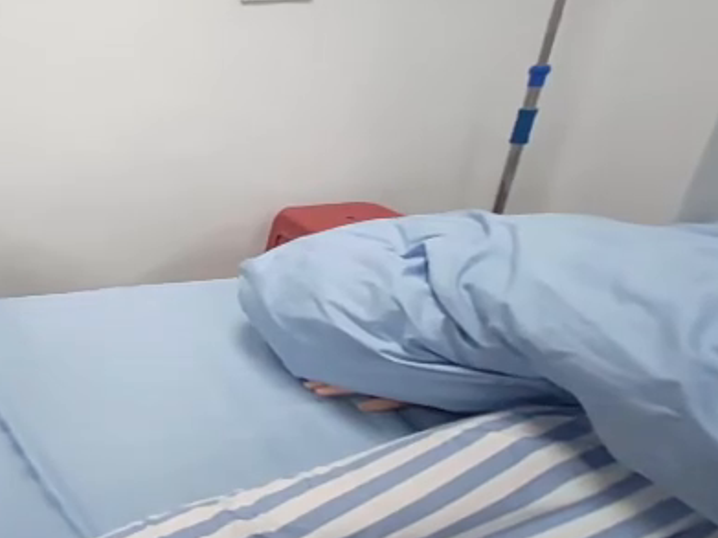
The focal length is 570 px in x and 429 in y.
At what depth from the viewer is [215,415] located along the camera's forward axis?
792 mm

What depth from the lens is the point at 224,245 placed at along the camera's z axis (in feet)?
5.637

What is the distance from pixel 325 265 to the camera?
0.801m

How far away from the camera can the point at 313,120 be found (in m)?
1.711

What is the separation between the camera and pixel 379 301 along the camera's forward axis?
0.756 metres

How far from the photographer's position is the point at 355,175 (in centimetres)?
181.7

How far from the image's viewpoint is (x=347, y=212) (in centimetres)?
159.4

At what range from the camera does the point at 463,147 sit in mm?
1771

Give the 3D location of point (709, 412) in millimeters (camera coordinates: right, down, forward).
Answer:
(214, 126, 597)

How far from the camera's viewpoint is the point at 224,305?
3.532 ft
